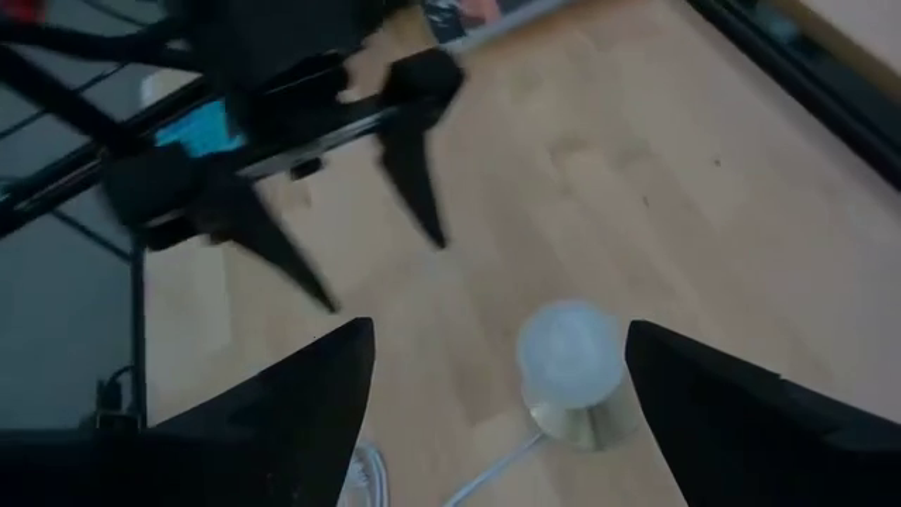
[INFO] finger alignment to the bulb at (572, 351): 5.4 centimetres to the right, then 8.2 centimetres down
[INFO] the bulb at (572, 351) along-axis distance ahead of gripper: 12.1 centimetres
